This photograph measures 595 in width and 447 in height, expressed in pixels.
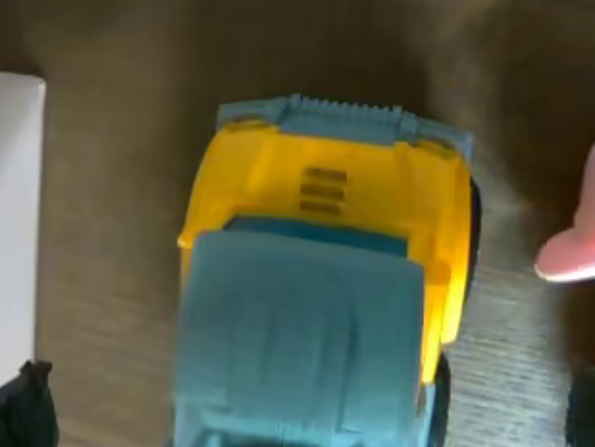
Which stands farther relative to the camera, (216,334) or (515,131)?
(515,131)

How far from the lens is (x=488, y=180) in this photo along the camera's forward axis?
6.13 inches

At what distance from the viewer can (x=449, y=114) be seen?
15.3 centimetres

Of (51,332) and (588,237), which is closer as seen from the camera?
(588,237)

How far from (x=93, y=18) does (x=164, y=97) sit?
0.03m

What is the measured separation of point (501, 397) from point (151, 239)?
0.339 ft

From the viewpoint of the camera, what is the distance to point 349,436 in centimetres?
10.2

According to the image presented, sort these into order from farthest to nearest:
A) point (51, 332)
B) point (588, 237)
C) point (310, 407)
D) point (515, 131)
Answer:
1. point (51, 332)
2. point (515, 131)
3. point (588, 237)
4. point (310, 407)

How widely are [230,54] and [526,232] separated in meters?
0.09

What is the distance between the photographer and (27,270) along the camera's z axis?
0.18m

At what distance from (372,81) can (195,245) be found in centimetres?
7.3

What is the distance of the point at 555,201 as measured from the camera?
0.15m

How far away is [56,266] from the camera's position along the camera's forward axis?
180mm

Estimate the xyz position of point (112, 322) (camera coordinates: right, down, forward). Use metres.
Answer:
(-0.053, 0.028, 0.182)

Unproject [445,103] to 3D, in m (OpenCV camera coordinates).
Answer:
(0.037, -0.030, 0.153)

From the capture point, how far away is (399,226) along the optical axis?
0.366ft

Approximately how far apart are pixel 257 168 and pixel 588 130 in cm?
8.4

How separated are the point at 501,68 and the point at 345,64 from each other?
3.8 centimetres

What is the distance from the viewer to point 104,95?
0.17 metres

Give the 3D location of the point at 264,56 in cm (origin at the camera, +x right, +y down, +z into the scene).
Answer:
(-0.8, -4.3, 15.7)

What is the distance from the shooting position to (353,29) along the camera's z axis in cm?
15.2

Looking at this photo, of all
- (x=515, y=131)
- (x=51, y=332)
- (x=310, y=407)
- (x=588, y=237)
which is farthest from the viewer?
(x=51, y=332)
